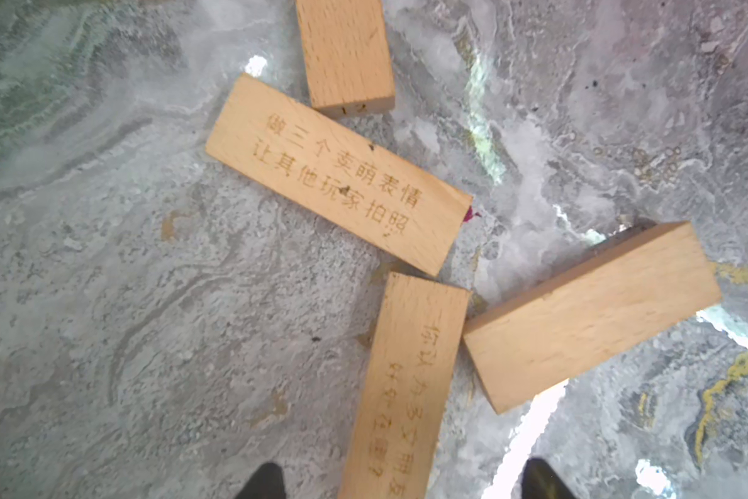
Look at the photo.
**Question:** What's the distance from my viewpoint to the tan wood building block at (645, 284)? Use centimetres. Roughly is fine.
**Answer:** That's 12 cm.

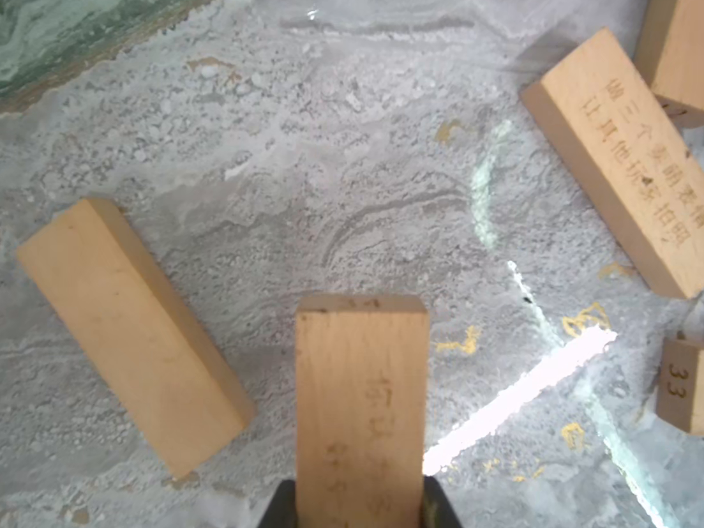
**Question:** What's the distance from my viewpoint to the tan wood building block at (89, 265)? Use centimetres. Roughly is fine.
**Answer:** That's 12 cm.

